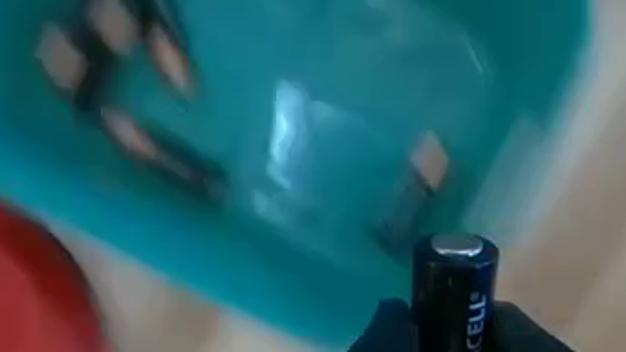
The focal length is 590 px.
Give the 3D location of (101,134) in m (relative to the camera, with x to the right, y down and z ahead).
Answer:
(-0.085, -0.016, 0.259)

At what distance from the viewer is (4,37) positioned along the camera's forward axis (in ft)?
0.807

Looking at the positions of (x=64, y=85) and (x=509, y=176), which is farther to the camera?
(x=64, y=85)

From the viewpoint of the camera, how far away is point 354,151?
25.1cm

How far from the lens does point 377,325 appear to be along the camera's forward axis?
0.091 metres

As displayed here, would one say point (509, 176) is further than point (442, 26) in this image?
No

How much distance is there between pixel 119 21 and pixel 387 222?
133mm

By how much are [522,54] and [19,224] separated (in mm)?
211

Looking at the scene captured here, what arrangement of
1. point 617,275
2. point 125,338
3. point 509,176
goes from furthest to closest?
point 125,338 → point 617,275 → point 509,176

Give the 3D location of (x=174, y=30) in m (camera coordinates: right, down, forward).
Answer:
(-0.053, -0.057, 0.252)

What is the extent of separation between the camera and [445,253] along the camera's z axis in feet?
0.281

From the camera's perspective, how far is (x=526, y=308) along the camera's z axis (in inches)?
9.56

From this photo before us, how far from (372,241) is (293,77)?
7.5 centimetres

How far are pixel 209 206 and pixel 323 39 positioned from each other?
8.3 cm

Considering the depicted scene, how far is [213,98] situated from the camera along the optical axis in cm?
25.9

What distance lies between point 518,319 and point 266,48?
0.190 metres

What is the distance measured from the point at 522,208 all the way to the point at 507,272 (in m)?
0.028

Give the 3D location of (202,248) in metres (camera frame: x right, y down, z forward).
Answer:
(-0.037, 0.025, 0.208)

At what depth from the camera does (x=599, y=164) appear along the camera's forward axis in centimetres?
24.2

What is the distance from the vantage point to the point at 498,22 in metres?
0.229

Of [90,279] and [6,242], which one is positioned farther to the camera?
[90,279]

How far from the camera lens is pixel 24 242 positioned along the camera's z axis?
0.823ft

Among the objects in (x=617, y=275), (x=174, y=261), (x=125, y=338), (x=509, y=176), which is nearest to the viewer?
(x=174, y=261)
